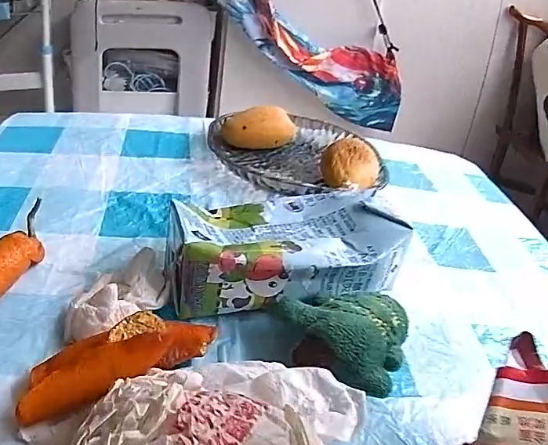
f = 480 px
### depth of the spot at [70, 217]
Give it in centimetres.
28.3 cm

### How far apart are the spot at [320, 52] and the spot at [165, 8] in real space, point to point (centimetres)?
40.3 cm

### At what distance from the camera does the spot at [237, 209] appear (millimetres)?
262 mm

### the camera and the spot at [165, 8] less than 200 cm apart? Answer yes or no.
yes

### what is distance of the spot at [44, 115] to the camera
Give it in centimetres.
41.8 cm

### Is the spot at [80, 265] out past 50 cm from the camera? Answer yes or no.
no

